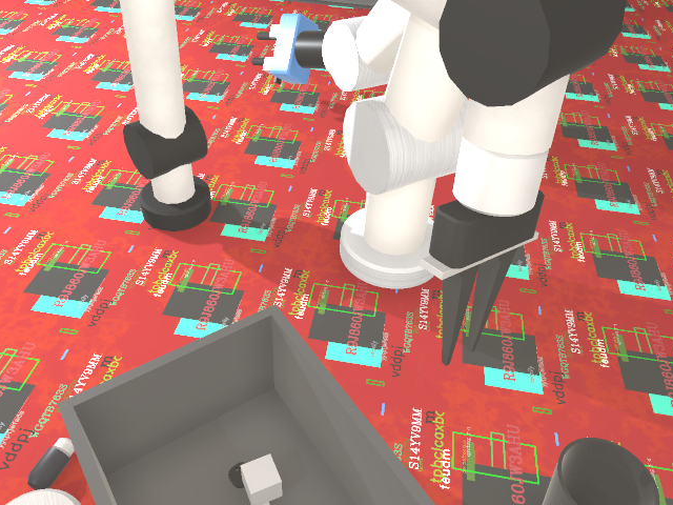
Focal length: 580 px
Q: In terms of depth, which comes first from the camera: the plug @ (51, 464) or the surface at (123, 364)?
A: It's the plug @ (51, 464).
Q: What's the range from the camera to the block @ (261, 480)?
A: The depth is 506 millimetres.
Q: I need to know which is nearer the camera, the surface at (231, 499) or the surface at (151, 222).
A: The surface at (231, 499) is the nearer one.
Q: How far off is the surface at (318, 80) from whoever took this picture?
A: 1144 millimetres, roughly.
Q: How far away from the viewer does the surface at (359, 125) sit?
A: The depth is 636 millimetres.
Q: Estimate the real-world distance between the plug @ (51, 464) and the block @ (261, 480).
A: Estimated: 193 millimetres.
